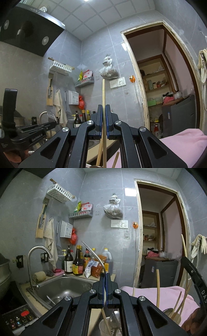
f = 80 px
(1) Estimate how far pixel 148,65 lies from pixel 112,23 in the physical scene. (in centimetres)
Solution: 147.4 centimetres
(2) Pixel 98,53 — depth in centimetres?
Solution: 106.0 centimetres
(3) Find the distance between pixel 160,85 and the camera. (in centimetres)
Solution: 161.8 centimetres
